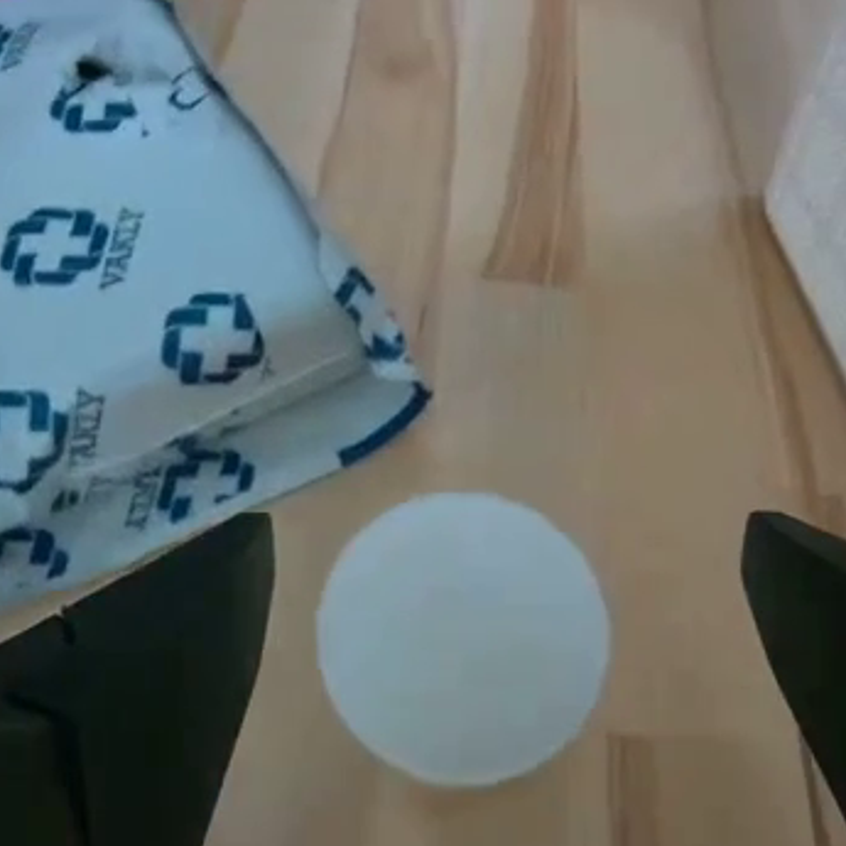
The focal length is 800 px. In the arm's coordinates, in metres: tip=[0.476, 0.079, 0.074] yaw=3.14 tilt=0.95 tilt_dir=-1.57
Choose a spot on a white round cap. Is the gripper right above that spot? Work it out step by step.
White round cap: at (462, 611)
Where the gripper would land: (524, 605)
Offset right in the picture ≈ -0.010 m
Offset up in the picture ≈ -0.001 m
Picture right, in the arm's axes = (cos(yaw), sin(yaw)) = (cos(3.14), sin(3.14)) = (-1.000, 0.002)
Picture up, in the arm's axes = (-sin(yaw), cos(yaw)) = (-0.002, -1.000)
Move = offset right · picture right + offset up · picture up = -0.010 · (-1.000, 0.002) + (-0.001) · (-0.002, -1.000) = (0.010, 0.001) m
New position = tip + move = (0.476, 0.079) + (0.010, 0.001) = (0.486, 0.080) m
Length of the move = √(0.010² + 0.001²) = 0.010 m
Lined up (within 0.02 m)? 0.010 < 0.02, so yes
